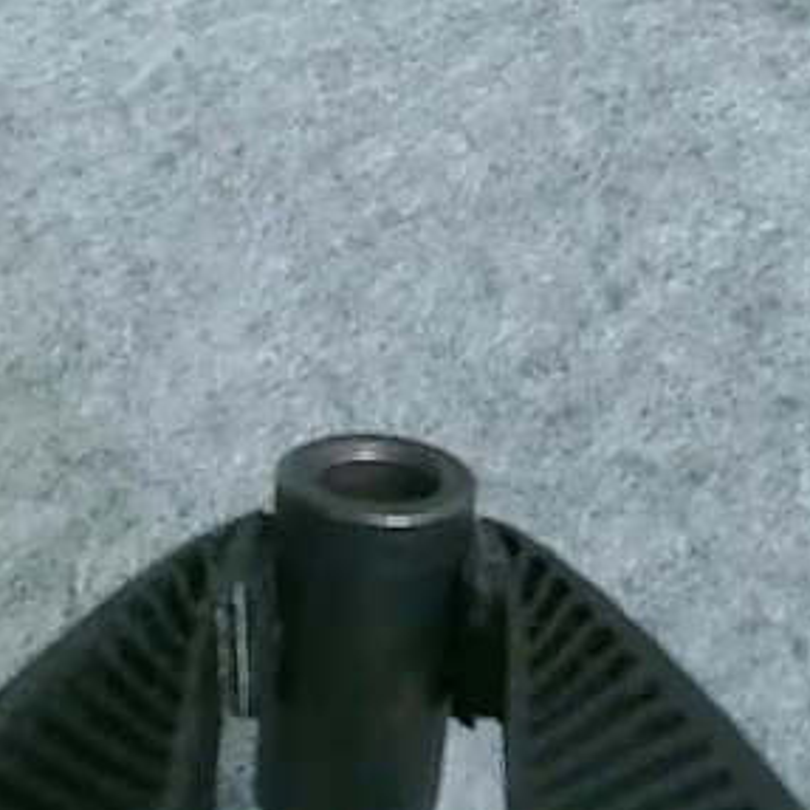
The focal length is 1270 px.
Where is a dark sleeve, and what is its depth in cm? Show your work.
Pixel: (365, 664)
Opposite edges: (251, 628), (460, 658)
Apparent span = sqrt((460 - 251)**2 + (658 - 628)**2) = 211 px
True span ~ 2.2 cm
Depth = focal length * true span / apparent span = 1270 * 2.2 / 211 = 13.2 cm
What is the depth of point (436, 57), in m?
0.288
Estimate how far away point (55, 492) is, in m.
0.234
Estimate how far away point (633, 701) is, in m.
0.102
